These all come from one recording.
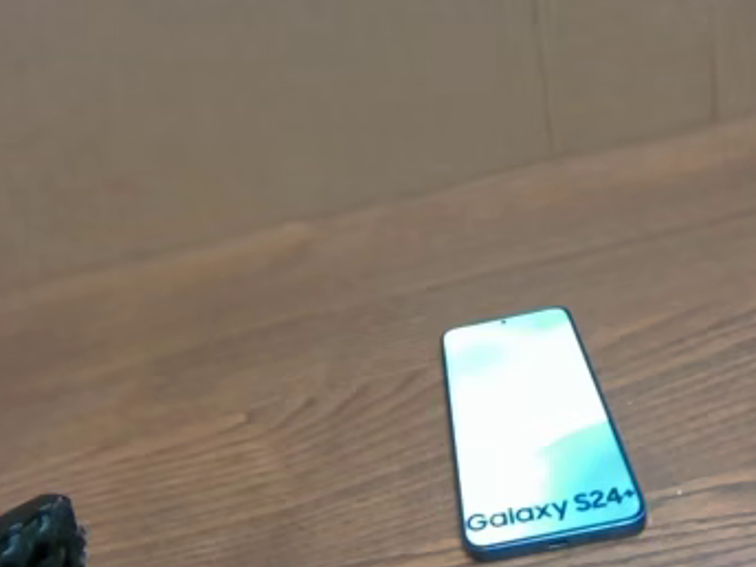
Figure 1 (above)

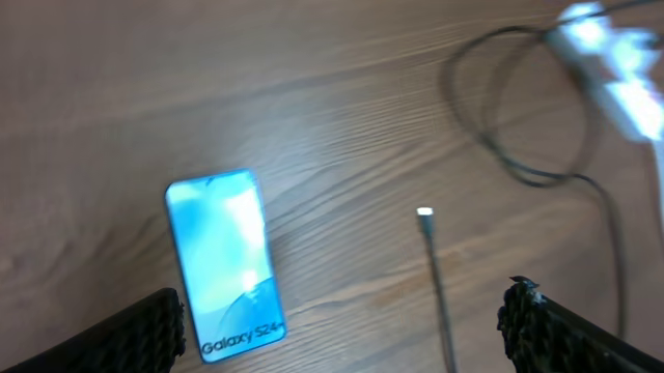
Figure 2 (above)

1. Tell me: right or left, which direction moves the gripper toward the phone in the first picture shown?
right
